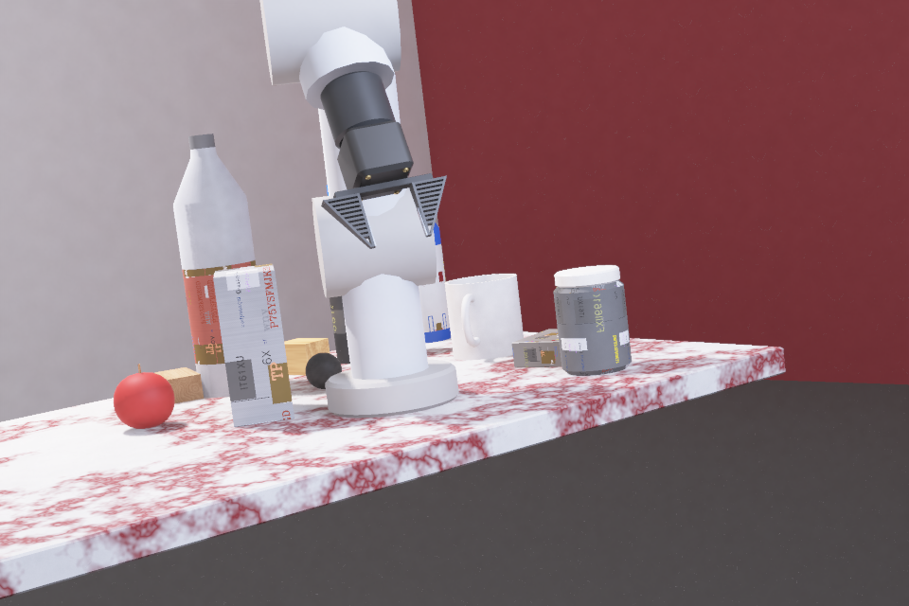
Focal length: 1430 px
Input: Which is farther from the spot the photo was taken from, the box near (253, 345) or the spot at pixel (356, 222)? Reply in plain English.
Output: I'd go with the box near (253, 345).
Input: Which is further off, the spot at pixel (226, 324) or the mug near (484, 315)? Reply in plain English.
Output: The mug near (484, 315).
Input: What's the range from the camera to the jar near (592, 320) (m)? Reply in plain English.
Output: Somewhere near 1.54 metres.
